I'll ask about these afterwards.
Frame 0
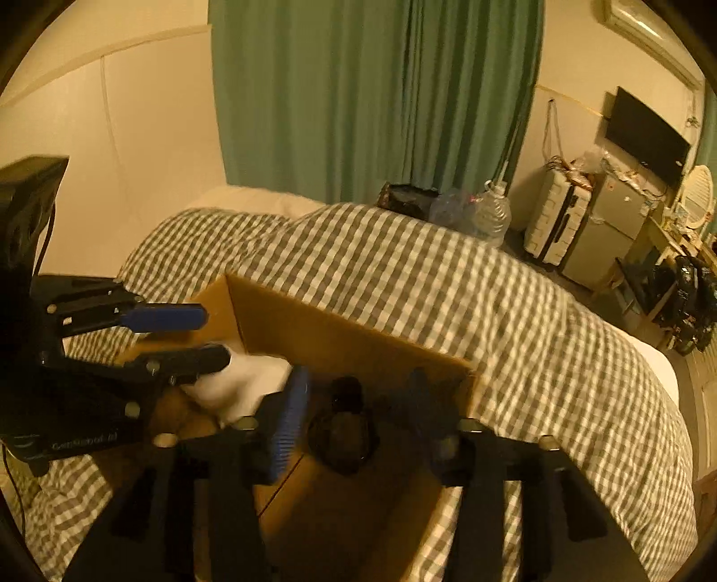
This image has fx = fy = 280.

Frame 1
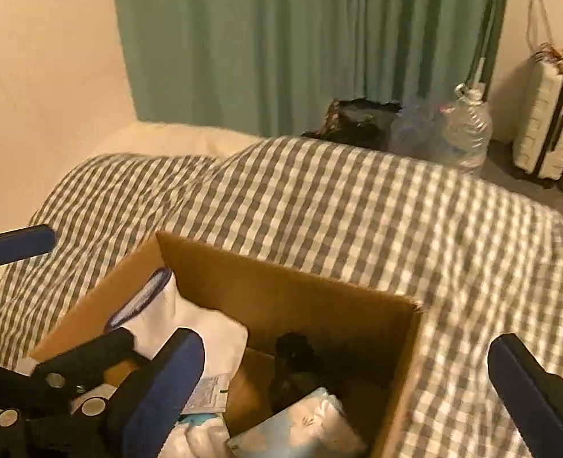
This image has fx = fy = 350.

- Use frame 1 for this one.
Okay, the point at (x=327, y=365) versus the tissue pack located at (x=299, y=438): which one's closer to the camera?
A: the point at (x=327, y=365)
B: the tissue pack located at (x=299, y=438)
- B
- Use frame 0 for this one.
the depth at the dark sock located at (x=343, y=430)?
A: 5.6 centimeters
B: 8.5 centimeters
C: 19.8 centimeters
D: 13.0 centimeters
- C
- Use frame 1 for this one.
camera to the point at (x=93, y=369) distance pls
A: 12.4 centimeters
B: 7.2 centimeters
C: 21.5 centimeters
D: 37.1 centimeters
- A
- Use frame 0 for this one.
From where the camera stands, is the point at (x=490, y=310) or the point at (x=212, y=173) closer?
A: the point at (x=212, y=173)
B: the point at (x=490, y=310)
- B
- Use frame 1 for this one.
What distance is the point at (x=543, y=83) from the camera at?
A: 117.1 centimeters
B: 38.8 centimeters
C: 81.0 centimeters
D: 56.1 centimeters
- A
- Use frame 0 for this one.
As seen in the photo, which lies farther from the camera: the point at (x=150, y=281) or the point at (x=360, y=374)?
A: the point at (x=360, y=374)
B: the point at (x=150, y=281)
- B
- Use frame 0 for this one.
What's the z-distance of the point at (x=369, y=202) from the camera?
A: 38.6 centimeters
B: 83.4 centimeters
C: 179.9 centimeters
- C
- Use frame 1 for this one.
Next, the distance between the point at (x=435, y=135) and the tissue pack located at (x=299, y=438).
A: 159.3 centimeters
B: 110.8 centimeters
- A
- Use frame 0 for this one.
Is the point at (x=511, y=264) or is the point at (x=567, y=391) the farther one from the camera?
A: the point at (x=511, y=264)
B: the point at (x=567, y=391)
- A
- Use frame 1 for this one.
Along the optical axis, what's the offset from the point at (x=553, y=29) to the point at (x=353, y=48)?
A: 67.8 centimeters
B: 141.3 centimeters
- A
